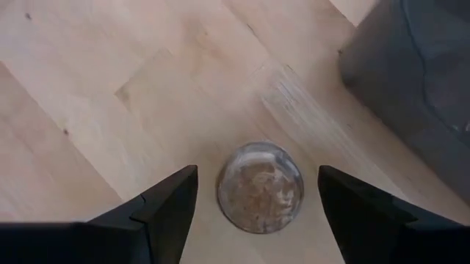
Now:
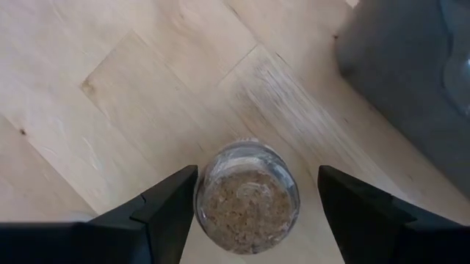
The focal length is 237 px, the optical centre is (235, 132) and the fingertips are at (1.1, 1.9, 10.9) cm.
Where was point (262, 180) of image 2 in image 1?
[274, 171]
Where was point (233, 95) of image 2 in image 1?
[248, 102]
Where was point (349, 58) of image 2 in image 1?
[351, 71]
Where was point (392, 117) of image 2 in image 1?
[391, 124]
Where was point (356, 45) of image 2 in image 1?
[356, 61]
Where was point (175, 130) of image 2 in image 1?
[197, 131]
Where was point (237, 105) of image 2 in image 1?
[252, 110]
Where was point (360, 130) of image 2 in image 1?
[362, 134]
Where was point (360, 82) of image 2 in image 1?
[362, 93]
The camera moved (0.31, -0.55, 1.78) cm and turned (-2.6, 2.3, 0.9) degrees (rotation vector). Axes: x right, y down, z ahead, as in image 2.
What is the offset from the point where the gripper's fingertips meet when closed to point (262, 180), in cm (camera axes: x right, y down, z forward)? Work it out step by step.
Match in image 1: (274, 171)
Lens distortion: small
Corrected for the turn = (274, 171) rotated by (2.6, -2.3, -0.9) degrees = (265, 159)
Parallax in y = 159 − 180 = -21 px
Pixels from centre = 159 − 132 = 27 px
Depth = (focal length × move down − pixels from centre × move ahead) / parallax = (237 × (-0.55) − 27 × 1.78) / (-21) = (-130.35 − 48.06) / (-21) = -178.41 / (-21) = 8.5 cm
Right of the camera = (x − centre x) × depth / focal length = (262 − 235) × 8.5 / 237 = 1.0 cm
Down from the camera = (y − centre y) × depth / focal length = (180 − 132) × 8.5 / 237 = 1.7 cm
Offset = (right, down, depth) − fingertips = (1.0, 1.7, 8.5) − (1.1, 1.9, 10.9) = (-0.1, -0.2, -2.4) cm
If I closed now, would that point be between the fingertips? yes
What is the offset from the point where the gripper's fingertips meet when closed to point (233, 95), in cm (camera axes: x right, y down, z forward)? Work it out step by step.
Match in image 1: (248, 102)
Lens distortion: small
Corrected for the turn = (248, 102) rotated by (2.6, -2.3, -0.9) degrees = (238, 91)
Parallax in x = 238 − 233 = 5 px, too small to triangulate
Depth by eye ≈ 13.3 cm
Right of the camera = (x − centre x) × depth / focal length = (233 − 235) × 13.3 / 237 = -0.1 cm
Down from the camera = (y − centre y) × depth / focal length = (95 − 132) × 13.3 / 237 = -2.1 cm
Offset = (right, down, depth) − fingertips = (-0.1, -2.1, 13.3) − (1.1, 1.9, 10.9) = (-1.2, -4.0, 2.4) cm
If I closed now, would that point be between the fingertips? no
